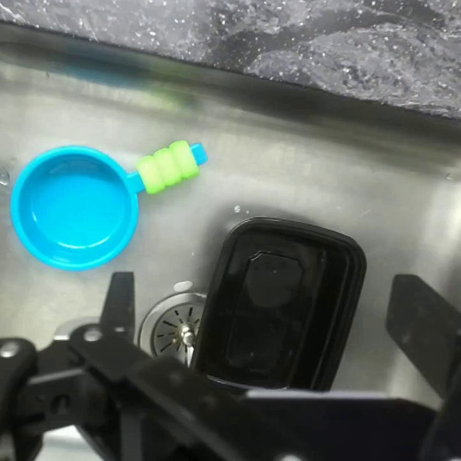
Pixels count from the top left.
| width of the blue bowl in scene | 117 millimeters |
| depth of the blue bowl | 473 millimeters |
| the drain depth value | 525 millimeters |
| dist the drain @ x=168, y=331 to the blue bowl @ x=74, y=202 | 178 millimeters |
